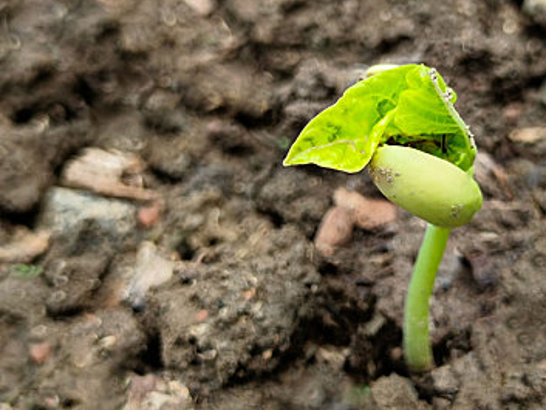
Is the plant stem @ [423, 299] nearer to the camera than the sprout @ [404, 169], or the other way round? The sprout
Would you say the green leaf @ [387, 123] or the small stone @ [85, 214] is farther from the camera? The small stone
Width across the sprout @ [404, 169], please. 32 mm
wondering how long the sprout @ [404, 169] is 50 mm
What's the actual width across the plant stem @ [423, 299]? 5 mm
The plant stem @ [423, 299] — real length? 28 mm
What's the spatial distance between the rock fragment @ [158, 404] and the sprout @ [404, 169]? 68 mm
